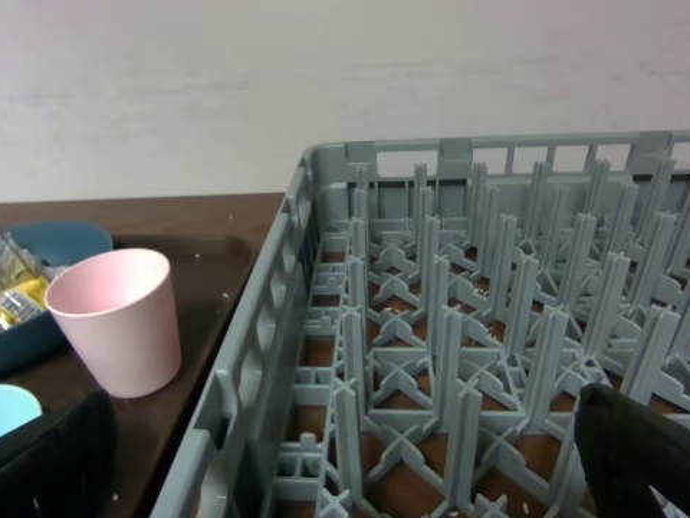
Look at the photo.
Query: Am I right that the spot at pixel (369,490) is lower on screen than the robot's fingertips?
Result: yes
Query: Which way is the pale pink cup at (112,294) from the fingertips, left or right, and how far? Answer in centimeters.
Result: 16.1 to the left
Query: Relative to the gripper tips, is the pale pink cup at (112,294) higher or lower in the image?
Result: higher
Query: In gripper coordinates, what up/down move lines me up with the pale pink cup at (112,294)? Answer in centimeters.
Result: 9.2 down
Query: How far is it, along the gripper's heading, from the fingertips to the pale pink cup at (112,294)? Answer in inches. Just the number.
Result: 8.6
